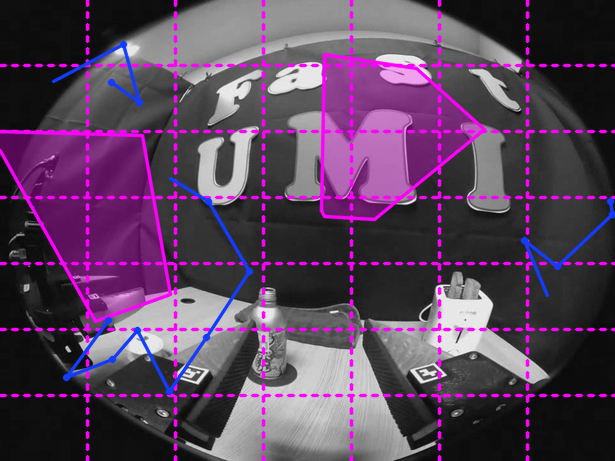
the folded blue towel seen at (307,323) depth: 48 cm
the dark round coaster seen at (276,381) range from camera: 25 cm
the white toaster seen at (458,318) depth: 24 cm
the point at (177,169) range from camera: 72 cm
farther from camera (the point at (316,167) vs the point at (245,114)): The point at (245,114)
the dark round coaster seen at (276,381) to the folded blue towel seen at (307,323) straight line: 24 cm
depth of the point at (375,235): 49 cm
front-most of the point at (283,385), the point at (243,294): The point at (283,385)
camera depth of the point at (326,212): 52 cm
